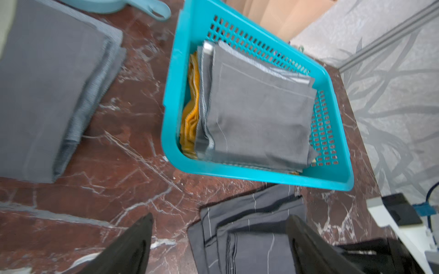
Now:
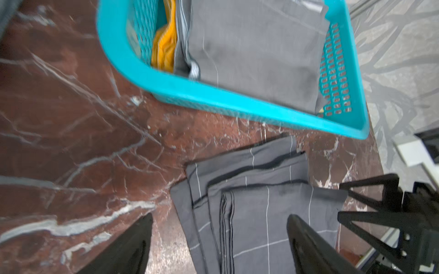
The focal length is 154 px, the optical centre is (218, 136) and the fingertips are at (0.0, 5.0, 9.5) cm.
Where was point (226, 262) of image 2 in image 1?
out of view
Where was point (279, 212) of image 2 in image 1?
[278, 254]
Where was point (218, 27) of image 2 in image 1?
[228, 104]
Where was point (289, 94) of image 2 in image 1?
[283, 150]
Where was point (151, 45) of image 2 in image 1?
[180, 120]
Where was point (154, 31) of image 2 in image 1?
[183, 108]
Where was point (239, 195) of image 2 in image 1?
[242, 236]
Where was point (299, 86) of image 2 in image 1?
[292, 143]
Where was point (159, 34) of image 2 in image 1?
[186, 112]
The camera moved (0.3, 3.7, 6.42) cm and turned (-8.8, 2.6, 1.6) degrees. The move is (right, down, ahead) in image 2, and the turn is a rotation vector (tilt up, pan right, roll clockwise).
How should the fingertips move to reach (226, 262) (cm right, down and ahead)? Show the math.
Match in image 1: out of view, so can't triangulate
Depth by eye ≈ 20.1 cm
Right of the camera ≈ 1.0 cm
Down from the camera ≈ 15.5 cm
Offset = (right, down, depth) - fingertips = (1.0, 15.5, 20.1) - (0.0, 5.0, 9.5) = (1.0, 10.5, 10.6) cm
Would closing now pinch that exact spot? no
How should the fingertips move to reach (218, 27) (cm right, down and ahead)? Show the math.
Match in image 1: (228, 104)
Lens distortion: small
With the camera's turn undone = (228, 104) rotated by (8.8, -2.6, -1.6) degrees = (220, 78)
Shift in y = 78 - 27 = 51 px
Pixels from centre = 78 - 136 = -58 px
Depth = (focal length * move down - pixels from centre * move ahead) / shift = (154 * 3.7 - (-58) * 6.42) / 51 = (569.8 - (-372.36)) / 51 = 942.16 / 51 = 18.5 cm
Right of the camera ≈ -0.1 cm
Down from the camera ≈ -12.3 cm
Offset = (right, down, depth) - fingertips = (-0.1, -12.3, 18.5) - (0.0, 5.0, 9.5) = (-0.1, -17.3, 9.0) cm
Would closing now pinch that exact spot? no
